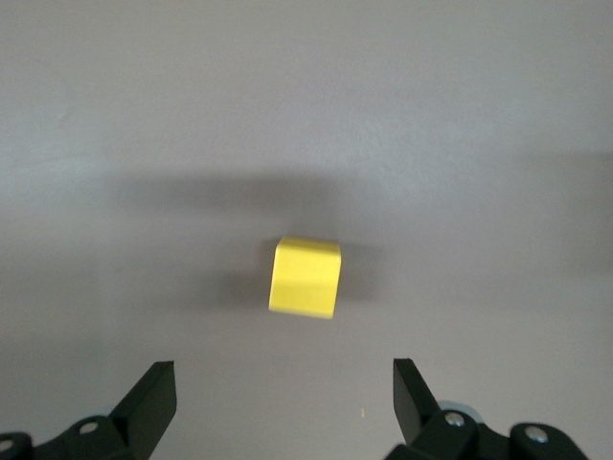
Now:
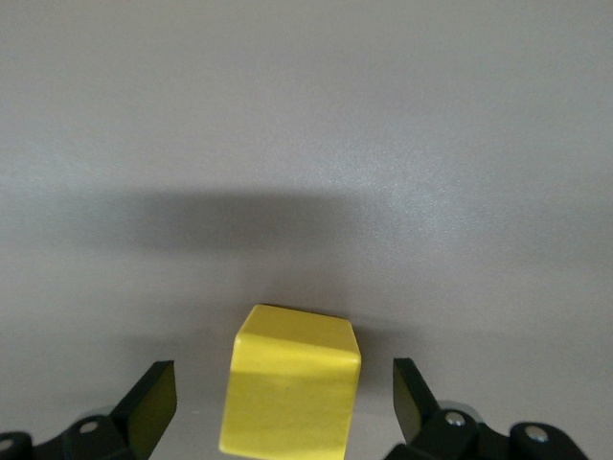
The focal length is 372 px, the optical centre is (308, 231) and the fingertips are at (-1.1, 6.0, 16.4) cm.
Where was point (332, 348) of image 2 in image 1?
[327, 254]
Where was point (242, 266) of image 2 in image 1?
[268, 217]
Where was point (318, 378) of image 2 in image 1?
[319, 269]
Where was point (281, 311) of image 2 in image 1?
[298, 237]
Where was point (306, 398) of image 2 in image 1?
[314, 279]
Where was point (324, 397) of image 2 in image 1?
[322, 278]
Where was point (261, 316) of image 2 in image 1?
[288, 239]
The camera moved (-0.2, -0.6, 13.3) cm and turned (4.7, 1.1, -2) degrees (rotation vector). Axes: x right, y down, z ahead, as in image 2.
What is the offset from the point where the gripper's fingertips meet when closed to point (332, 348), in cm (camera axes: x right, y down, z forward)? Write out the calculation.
Same point in image 1: (327, 254)
Lens distortion: small
Corrected for the turn = (327, 254) rotated by (-4.7, -1.1, 2) degrees = (319, 285)
Disparity in y = 285 - 348 = -63 px
Pixels from centre = 285 - 231 = 54 px
Depth = (focal length * move down - pixels from centre * move ahead) / disparity = (372 * (-0.6) - 54 * 13.3) / (-63) = (-223.2 - 718.2) / (-63) = -941.4 / (-63) = 14.9 cm
Right of the camera = (x - centre x) * depth / focal length = (332 - 308) * 14.9 / 372 = 1.0 cm
Down from the camera = (y - centre y) * depth / focal length = (348 - 231) * 14.9 / 372 = 4.7 cm
Offset = (right, down, depth) - fingertips = (1.0, 4.7, 14.9) - (-1.1, 6.0, 16.4) = (2.1, -1.3, -1.5) cm
Would the fingertips close on that exact spot? maybe
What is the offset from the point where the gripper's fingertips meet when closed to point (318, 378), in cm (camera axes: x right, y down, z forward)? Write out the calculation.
Same point in image 1: (319, 269)
Lens distortion: small
Corrected for the turn = (319, 269) rotated by (-4.7, -1.1, 2) degrees = (310, 300)
Disparity in y = 300 - 378 = -78 px
Pixels from centre = 300 - 231 = 69 px
Depth = (focal length * move down - pixels from centre * move ahead) / disparity = (372 * (-0.6) - 69 * 13.3) / (-78) = (-223.2 - 917.7) / (-78) = -1140.9 / (-78) = 14.6 cm
Right of the camera = (x - centre x) * depth / focal length = (318 - 308) * 14.6 / 372 = 0.4 cm
Down from the camera = (y - centre y) * depth / focal length = (378 - 231) * 14.6 / 372 = 5.8 cm
Offset = (right, down, depth) - fingertips = (0.4, 5.8, 14.6) - (-1.1, 6.0, 16.4) = (1.5, -0.2, -1.8) cm
Would the fingertips close on that exact spot? yes
